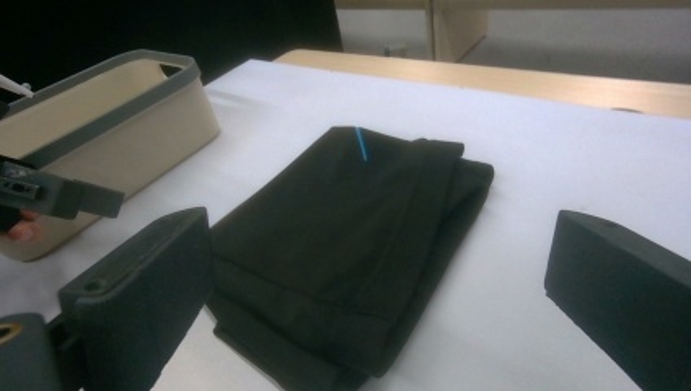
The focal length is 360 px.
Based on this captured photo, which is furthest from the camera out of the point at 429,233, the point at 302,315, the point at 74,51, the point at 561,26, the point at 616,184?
the point at 561,26

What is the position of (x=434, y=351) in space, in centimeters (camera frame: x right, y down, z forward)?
(5.0, 8.7, 19.8)

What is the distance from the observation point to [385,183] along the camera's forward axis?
27.7 cm

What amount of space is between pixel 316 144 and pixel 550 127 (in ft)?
0.70

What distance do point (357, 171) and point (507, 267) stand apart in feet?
0.45

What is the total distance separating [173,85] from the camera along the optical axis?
37.2 centimetres

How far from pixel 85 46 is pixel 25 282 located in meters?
0.86

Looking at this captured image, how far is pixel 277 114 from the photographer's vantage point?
1.483 feet

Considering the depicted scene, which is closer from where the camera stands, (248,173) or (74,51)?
(248,173)

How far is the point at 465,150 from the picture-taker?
1.055 feet

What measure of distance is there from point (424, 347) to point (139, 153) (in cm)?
33.8

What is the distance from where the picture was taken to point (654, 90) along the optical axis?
357 millimetres

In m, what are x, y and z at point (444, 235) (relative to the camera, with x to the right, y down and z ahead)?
(0.066, 0.027, 0.235)

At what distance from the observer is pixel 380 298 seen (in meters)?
0.19

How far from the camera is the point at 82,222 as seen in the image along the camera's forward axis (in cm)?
35.2

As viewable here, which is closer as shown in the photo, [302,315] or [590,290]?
[590,290]

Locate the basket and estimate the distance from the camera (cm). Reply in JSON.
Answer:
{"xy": [98, 123], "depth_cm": 32.9}

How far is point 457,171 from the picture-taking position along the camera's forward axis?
260 millimetres
